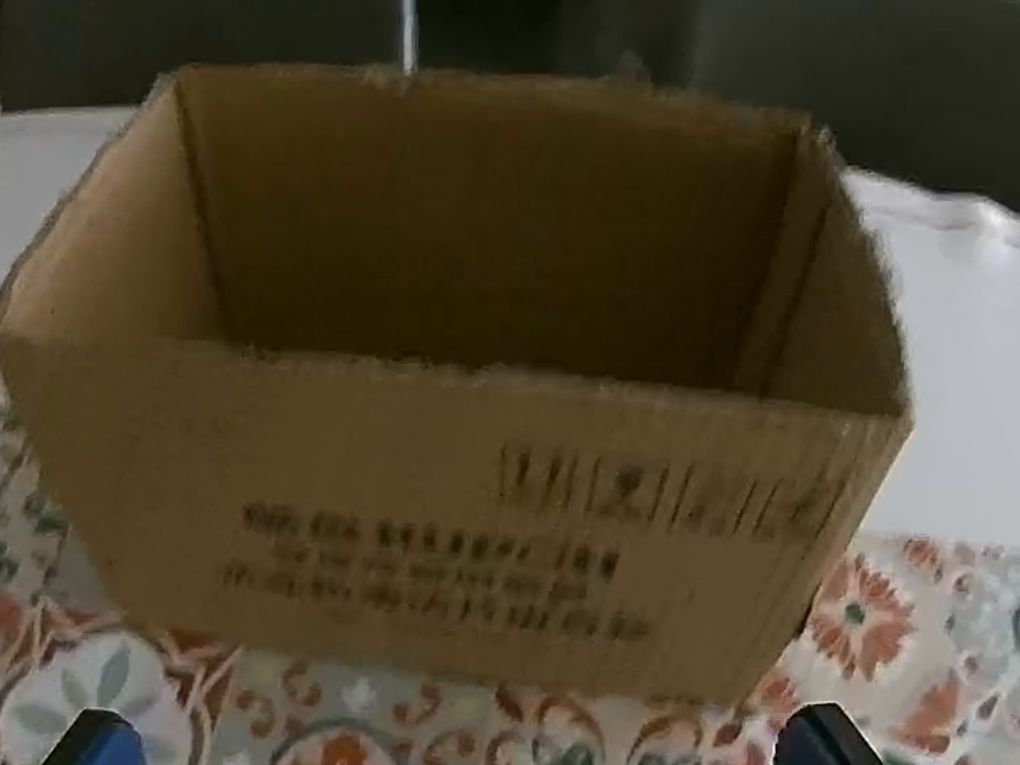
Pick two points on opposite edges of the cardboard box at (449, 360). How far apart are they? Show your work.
Real size ≈ 20.7 cm
Edge pixels: (414, 668), (482, 78)
Size in pixels = √((482 - 414)² + (668 - 78)²) = 594 px
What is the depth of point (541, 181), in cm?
31.4
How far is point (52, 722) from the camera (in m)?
0.301
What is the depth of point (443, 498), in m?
0.229
